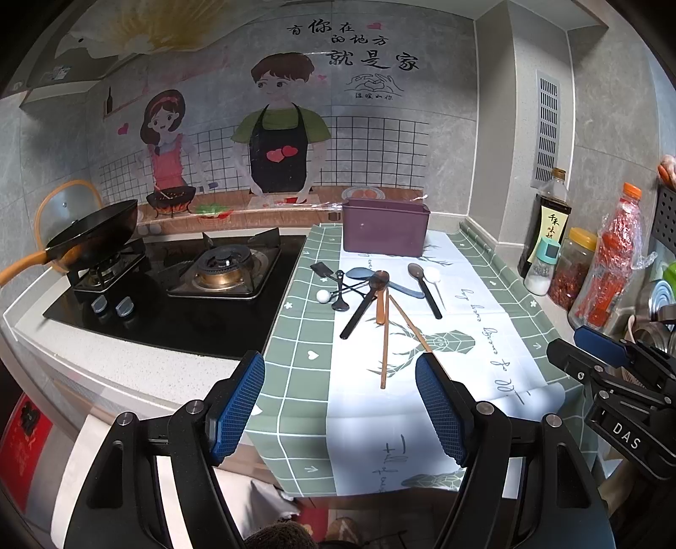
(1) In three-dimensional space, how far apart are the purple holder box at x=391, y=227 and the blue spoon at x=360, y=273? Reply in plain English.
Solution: The estimated distance from the blue spoon at x=360, y=273 to the purple holder box at x=391, y=227 is 13.3 centimeters.
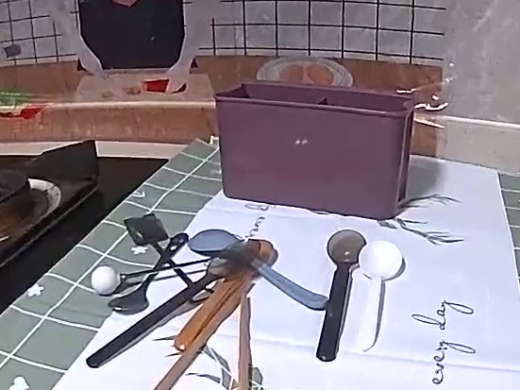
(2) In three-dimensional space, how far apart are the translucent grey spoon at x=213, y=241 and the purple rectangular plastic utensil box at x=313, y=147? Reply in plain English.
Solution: The estimated distance from the purple rectangular plastic utensil box at x=313, y=147 to the translucent grey spoon at x=213, y=241 is 13.1 centimeters.
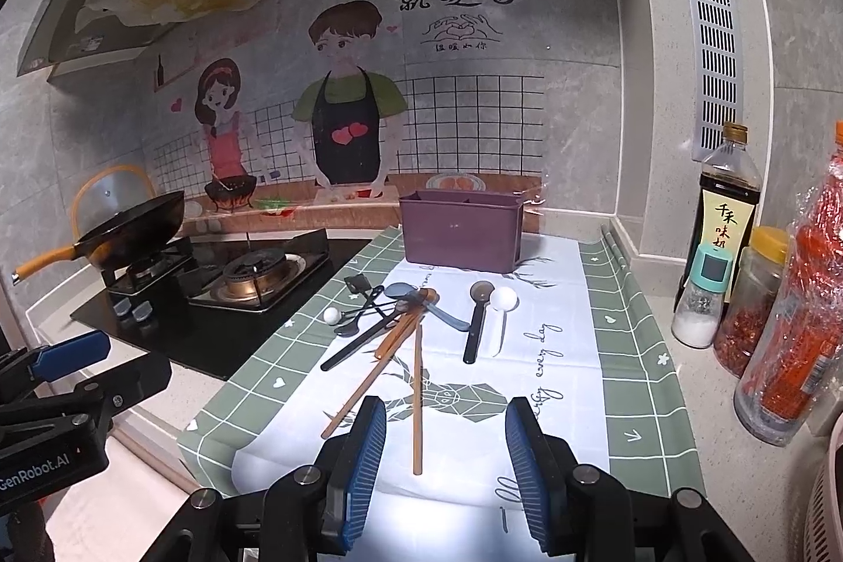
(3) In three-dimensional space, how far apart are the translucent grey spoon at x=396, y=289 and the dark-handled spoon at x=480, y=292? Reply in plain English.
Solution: The estimated distance from the dark-handled spoon at x=480, y=292 to the translucent grey spoon at x=396, y=289 is 11.4 centimeters.
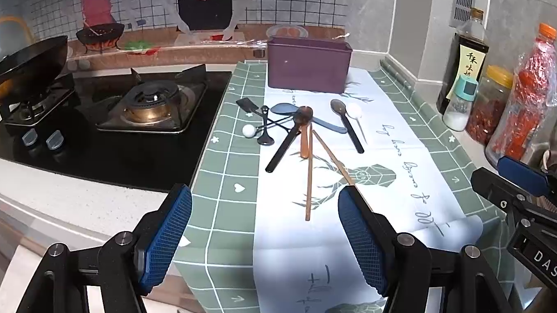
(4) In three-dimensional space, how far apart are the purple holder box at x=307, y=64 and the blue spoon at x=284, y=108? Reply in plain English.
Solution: The estimated distance from the blue spoon at x=284, y=108 to the purple holder box at x=307, y=64 is 12.7 centimeters.
